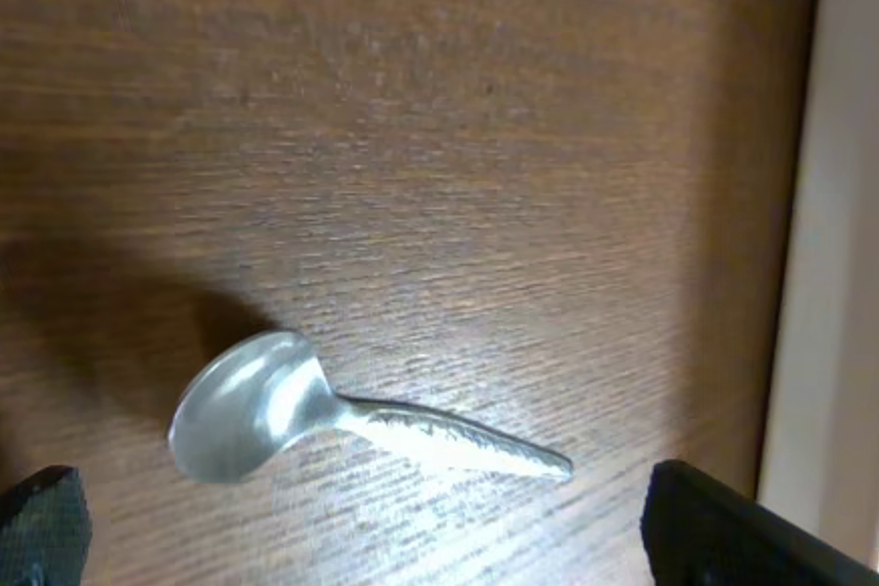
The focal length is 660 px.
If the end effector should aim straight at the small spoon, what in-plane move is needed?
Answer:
0.7 in to the left, then 0.0 in up
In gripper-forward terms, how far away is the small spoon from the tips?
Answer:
0.9 in
